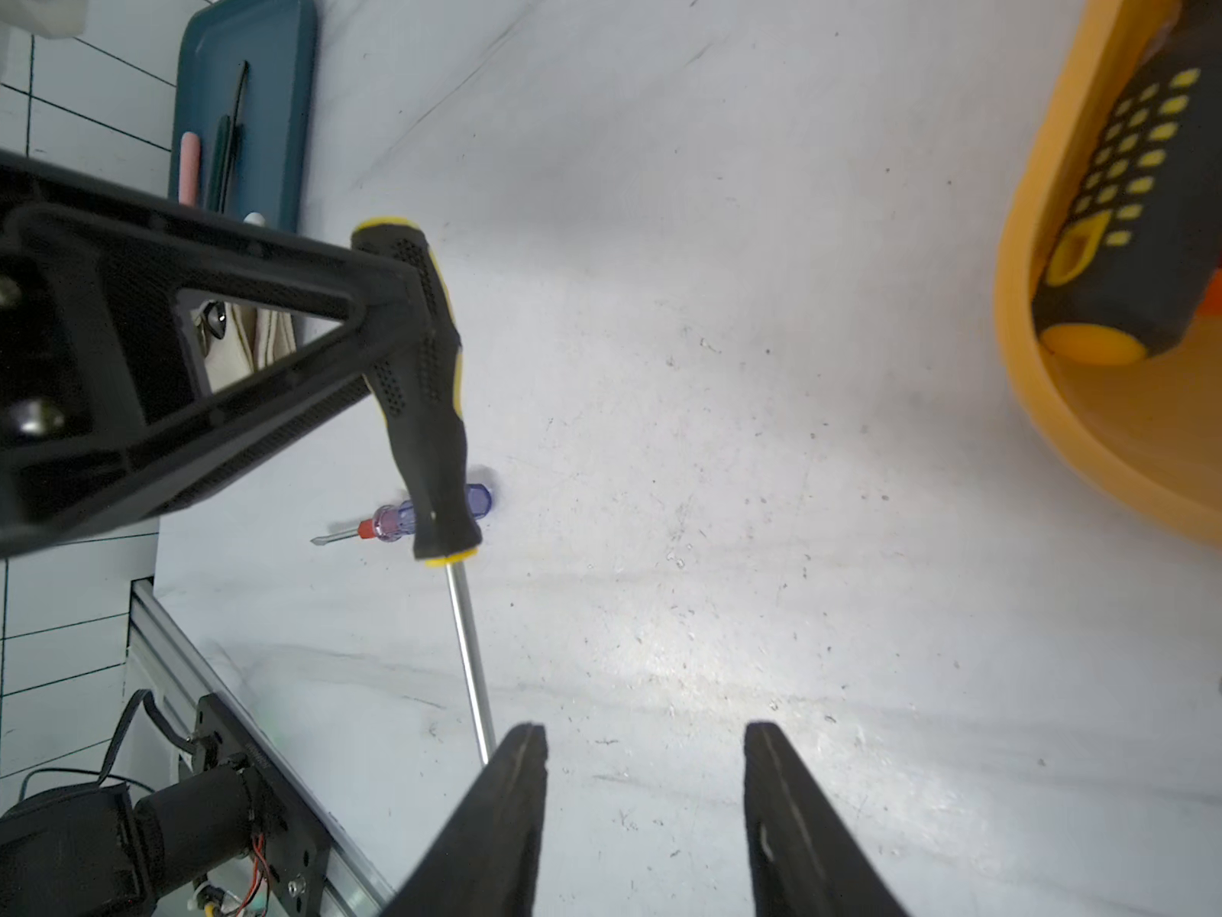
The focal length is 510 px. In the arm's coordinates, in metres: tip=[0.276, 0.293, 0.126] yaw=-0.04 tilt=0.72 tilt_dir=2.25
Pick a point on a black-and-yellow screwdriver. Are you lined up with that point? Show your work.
Black-and-yellow screwdriver: pixel (430, 396)
Spot straight below the gripper: (800, 621)
Offset right in the image ≈ -0.054 m
Offset up in the image ≈ 0.065 m
Image right, in the arm's axes = (cos(yaw), sin(yaw)) = (cos(-0.04), sin(-0.04)) = (0.999, -0.040)
Image up, in the arm's axes = (-sin(yaw), cos(yaw)) = (0.040, 0.999)
Move = offset right · image right + offset up · image up = -0.054 · (0.999, -0.040) + 0.065 · (0.040, 0.999) = (-0.051, 0.067) m
Goal = tip + move = (0.276, 0.293) + (-0.051, 0.067) = (0.225, 0.360) m
Distance to move = √((-0.051)² + 0.067²) = 0.084 m
Lined up (within 0.02 m)? 0.084 ≥ 0.02, so no
